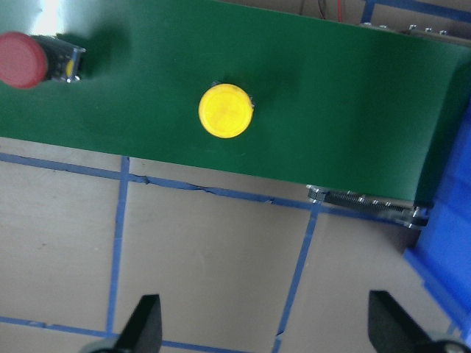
quick one: does the red button near (x=23, y=60) have to move left or right to line up with the gripper? Answer: right
Judging by the picture, is the yellow button near (x=226, y=108) right of the gripper or left of it? Answer: left
Approaching the yellow button near (x=226, y=108): gripper down or up in the image? Answer: up
Would the gripper's fingertips be past the yellow button near (x=226, y=108) after a 60 mm push forward? (Y/N) Answer: N
which way vertically in the image should the gripper go to back away from the red button near (x=23, y=60), down or up? Answer: down
